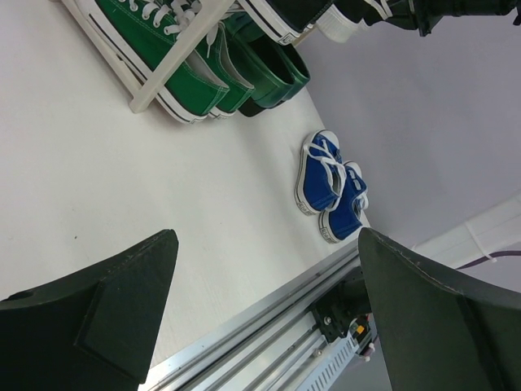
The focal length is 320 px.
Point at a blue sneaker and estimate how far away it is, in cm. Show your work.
Position in the image: (321, 181)
Edges: (300, 169), (346, 177)
Size in pixels = √((346 − 300)² + (177 − 169)²) = 47 px
True size ≈ 9.3 cm
Distance = focal length × true size / size in pixels = 320 × 9.3 / 47 = 63.3 cm
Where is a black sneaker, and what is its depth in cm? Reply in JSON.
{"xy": [282, 19], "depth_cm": 34.0}
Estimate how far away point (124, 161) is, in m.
0.390
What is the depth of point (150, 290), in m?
0.116
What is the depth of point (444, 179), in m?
0.735
